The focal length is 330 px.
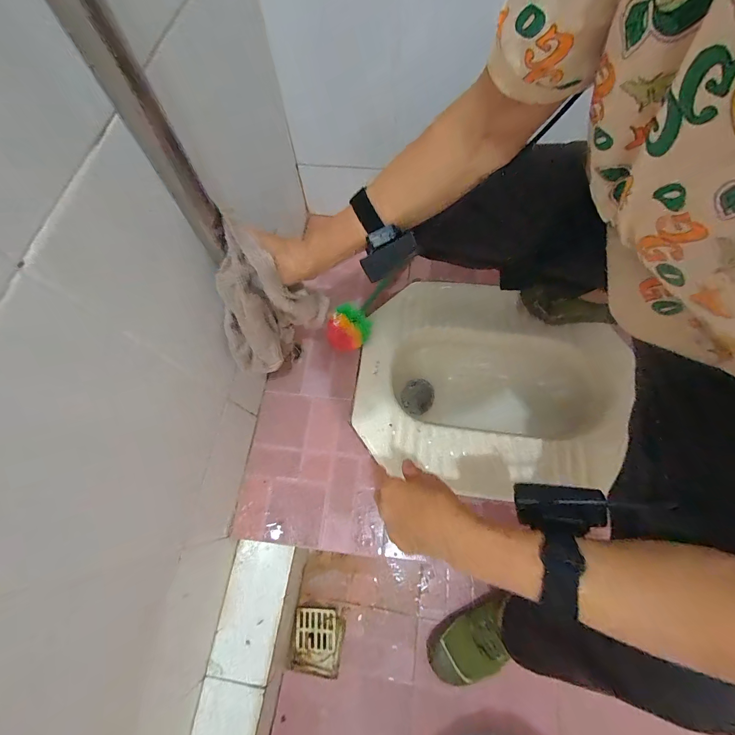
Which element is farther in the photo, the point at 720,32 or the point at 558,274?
the point at 558,274

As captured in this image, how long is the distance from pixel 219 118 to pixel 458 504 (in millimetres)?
676

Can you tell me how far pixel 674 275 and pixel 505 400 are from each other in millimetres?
470

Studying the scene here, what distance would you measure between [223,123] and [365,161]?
0.272 metres

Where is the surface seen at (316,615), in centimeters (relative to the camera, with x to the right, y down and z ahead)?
(-10.0, 49.0, 64.6)

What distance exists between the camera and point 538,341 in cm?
63.7

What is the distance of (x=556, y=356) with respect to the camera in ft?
2.063

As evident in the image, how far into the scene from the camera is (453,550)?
274 mm

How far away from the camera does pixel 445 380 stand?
72.5cm

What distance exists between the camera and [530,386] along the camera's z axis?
65.0cm

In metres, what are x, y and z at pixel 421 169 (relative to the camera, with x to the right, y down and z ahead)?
(0.055, -0.203, 0.334)

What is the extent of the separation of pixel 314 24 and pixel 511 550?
67.4 cm

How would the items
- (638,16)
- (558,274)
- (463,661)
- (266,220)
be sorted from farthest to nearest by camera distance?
(266,220) → (463,661) → (558,274) → (638,16)

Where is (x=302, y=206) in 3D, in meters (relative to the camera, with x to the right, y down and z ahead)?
(-0.157, -0.385, 0.782)

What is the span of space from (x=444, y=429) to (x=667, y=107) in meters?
0.474

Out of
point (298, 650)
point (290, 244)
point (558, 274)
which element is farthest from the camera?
point (298, 650)

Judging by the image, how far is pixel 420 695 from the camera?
595 mm

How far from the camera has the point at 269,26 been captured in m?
0.433

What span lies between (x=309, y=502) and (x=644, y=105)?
0.582 metres

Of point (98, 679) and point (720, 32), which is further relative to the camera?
point (98, 679)

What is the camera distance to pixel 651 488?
348 mm

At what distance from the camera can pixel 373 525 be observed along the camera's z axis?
53.1cm

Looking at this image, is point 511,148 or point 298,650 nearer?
point 511,148
